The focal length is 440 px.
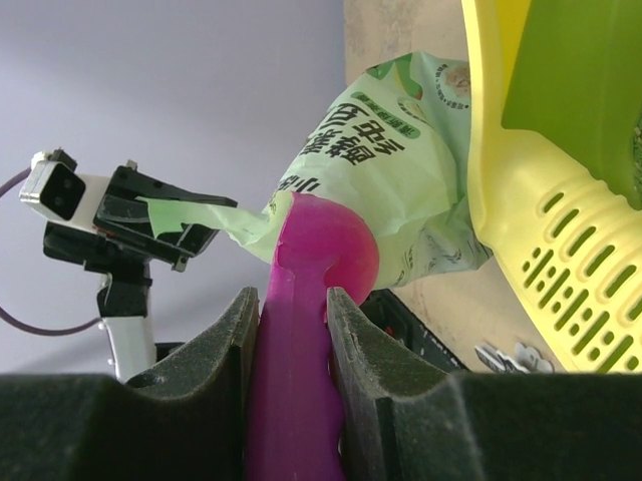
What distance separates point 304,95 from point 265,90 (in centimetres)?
7.9

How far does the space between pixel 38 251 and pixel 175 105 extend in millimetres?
393

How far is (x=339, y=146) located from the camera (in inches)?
9.87

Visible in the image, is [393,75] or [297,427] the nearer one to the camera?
[297,427]

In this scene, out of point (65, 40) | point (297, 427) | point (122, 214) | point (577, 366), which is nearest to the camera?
point (297, 427)

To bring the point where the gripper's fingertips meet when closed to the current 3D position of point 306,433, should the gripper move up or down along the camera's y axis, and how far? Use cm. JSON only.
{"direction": "down", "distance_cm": 2.3}

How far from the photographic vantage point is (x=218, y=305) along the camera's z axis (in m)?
0.959

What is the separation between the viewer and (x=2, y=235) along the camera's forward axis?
80.1 centimetres

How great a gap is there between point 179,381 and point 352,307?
60 mm

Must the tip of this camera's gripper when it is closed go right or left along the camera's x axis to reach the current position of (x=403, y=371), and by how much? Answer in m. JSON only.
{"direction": "right", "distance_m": 0.024}

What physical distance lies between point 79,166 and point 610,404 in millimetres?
946

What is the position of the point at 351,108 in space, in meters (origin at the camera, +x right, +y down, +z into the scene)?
(0.019, -0.083, 0.278)

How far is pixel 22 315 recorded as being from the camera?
2.788ft

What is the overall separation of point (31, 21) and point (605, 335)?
0.949 meters

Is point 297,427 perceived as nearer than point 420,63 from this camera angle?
Yes

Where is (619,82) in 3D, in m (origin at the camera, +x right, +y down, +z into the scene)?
(0.160, -0.085, 0.241)

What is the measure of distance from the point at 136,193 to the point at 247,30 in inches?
22.00

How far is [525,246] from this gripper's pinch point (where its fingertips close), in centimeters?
13.2

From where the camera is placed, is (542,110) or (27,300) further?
(27,300)

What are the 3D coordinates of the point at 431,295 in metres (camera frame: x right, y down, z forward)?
(0.138, 0.069, 0.554)

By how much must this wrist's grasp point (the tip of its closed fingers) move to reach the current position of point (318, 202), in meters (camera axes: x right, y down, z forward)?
(0.008, -0.035, 0.048)

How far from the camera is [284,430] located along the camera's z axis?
0.091 metres

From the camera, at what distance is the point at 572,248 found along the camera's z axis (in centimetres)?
19.7

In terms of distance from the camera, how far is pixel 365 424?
0.204ft

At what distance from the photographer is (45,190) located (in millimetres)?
369

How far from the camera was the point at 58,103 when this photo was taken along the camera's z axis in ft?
2.589

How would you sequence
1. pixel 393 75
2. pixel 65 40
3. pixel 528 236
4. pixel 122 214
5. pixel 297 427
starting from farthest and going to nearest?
pixel 65 40
pixel 122 214
pixel 393 75
pixel 528 236
pixel 297 427
